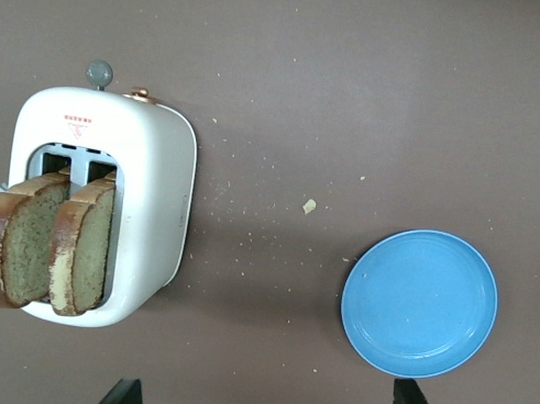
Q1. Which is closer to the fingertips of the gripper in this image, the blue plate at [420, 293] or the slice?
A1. The slice

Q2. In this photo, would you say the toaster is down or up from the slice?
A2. Up

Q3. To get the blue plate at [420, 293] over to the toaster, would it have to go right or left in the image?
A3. Left

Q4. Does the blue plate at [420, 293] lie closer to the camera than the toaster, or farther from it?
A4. Farther

